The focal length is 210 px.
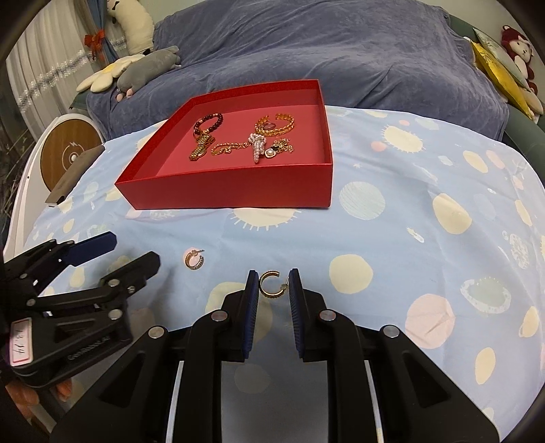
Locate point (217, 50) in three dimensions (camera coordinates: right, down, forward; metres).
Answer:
(-0.318, -0.976, 0.873)

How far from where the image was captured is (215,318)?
0.253 ft

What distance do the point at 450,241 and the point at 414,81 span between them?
735 mm

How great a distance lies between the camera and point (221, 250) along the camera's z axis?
178 millimetres

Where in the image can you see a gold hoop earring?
(195, 260)

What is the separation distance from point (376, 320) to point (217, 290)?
12.3 cm

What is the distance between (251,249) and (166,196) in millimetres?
110

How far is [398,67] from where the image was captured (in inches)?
20.79

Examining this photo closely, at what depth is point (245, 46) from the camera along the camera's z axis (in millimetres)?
814

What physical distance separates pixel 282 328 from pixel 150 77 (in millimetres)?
1318

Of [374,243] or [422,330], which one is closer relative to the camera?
[422,330]

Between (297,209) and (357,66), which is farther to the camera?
(357,66)

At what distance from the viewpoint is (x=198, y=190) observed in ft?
0.613

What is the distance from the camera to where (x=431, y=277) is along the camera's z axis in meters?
0.132

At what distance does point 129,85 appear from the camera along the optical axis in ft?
2.515

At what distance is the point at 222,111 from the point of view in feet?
1.144

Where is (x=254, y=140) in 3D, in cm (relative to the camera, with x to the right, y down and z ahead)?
(-2.2, -10.1, 24.9)

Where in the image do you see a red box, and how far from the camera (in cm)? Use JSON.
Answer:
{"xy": [225, 194], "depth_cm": 18.8}

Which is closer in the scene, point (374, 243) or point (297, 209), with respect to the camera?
point (374, 243)
